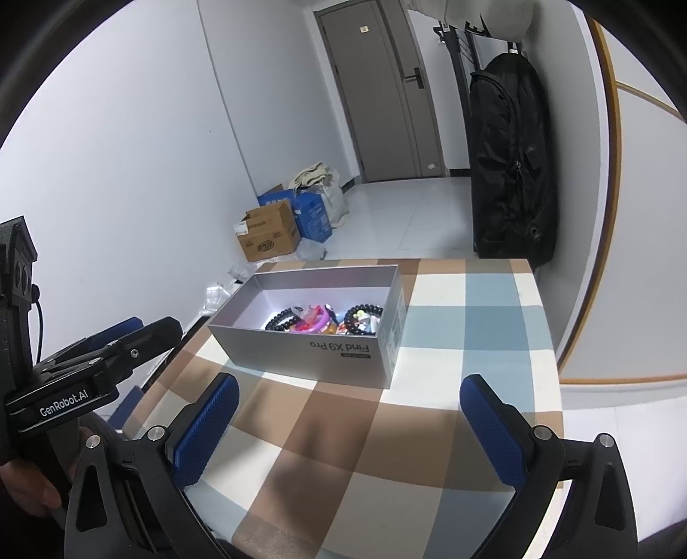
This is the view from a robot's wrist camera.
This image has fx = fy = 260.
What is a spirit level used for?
It is used to check whether a surface is level or upright.
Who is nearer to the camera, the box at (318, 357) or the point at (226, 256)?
The box at (318, 357).
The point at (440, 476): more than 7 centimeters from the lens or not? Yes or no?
Yes.
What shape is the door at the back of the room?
Rectangular
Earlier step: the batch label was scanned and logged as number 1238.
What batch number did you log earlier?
1238
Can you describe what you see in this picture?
An open box holding beaded bracelets and other small items sits on a checked tablecloth, with gripper jaws in front and a door, a black bag and more boxes in the background.
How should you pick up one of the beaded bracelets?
Gently, without tugging the beads
